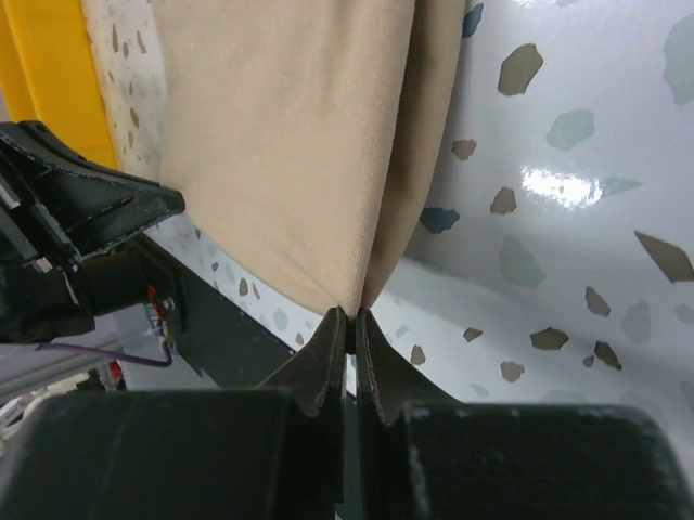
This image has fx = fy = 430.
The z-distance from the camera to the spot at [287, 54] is 19.2 centimetres.
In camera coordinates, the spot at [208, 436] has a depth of 3.2 centimetres.
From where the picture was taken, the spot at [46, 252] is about 28.6 centimetres away.
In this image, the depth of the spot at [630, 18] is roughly 10.8 centimetres.
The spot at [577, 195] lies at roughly 13.0 centimetres from the camera.
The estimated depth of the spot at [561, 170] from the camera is 13.1 centimetres.
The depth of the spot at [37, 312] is 38.7 centimetres.
